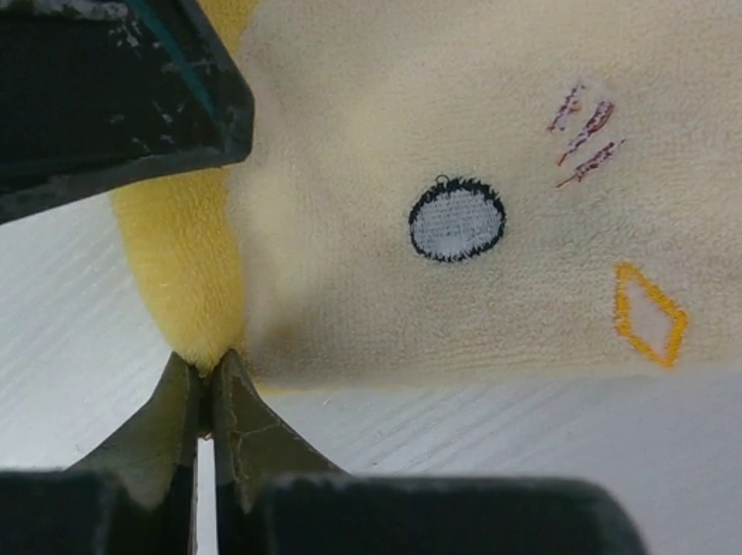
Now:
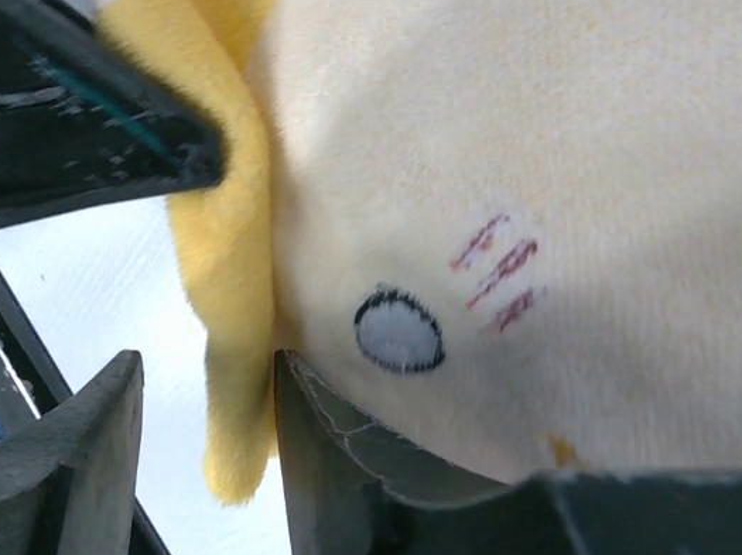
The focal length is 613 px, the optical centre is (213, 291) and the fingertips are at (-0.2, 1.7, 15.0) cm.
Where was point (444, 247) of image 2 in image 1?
[537, 116]
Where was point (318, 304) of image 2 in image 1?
[354, 217]
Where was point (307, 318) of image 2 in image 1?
[338, 235]
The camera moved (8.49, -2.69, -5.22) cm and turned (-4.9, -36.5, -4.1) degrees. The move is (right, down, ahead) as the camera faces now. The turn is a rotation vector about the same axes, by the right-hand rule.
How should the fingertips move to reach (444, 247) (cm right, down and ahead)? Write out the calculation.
Same point in image 1: (537, 116)
Lens distortion: small
Corrected for the turn = (537, 116) rotated by (4.9, 36.5, 4.1) degrees = (1590, -99)
Parallax in x = 1590 - 444 = 1146 px
Pixels from centre = 1590 - 213 = 1377 px
Depth = (focal length × move right - pixels from centre × move ahead) / parallax = (613 × 8.49 - 1377 × (-5.22)) / 1146 = (5204.37 - (-7187.94)) / 1146 = 12392.31 / 1146 = 10.8 cm
Right of the camera = (x - centre x) × depth / focal length = (444 - 213) × 10.8 / 613 = 4.1 cm
Down from the camera = (y - centre y) × depth / focal length = (247 - 291) × 10.8 / 613 = -0.8 cm
Offset = (right, down, depth) - fingertips = (4.1, -0.8, 10.8) - (-0.2, 1.7, 15.0) = (4.3, -2.5, -4.2) cm
If I closed now, would that point be between the fingertips? no
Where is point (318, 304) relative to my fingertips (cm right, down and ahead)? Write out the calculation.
Same point in image 1: (354, 217)
Lens distortion: small
Corrected for the turn = (354, 217) rotated by (4.9, 36.5, 4.1) degrees = (951, 144)
Parallax in x = 951 - 318 = 633 px
Pixels from centre = 951 - 213 = 738 px
Depth = (focal length × move right - pixels from centre × move ahead) / parallax = (613 × 8.49 - 738 × (-5.22)) / 633 = (5204.37 - (-3852.36)) / 633 = 9056.73 / 633 = 14.3 cm
Right of the camera = (x - centre x) × depth / focal length = (318 - 213) × 14.3 / 613 = 2.4 cm
Down from the camera = (y - centre y) × depth / focal length = (304 - 291) × 14.3 / 613 = 0.3 cm
Offset = (right, down, depth) - fingertips = (2.4, 0.3, 14.3) - (-0.2, 1.7, 15.0) = (2.6, -1.4, -0.7) cm
If I closed now, would that point be between the fingertips? maybe
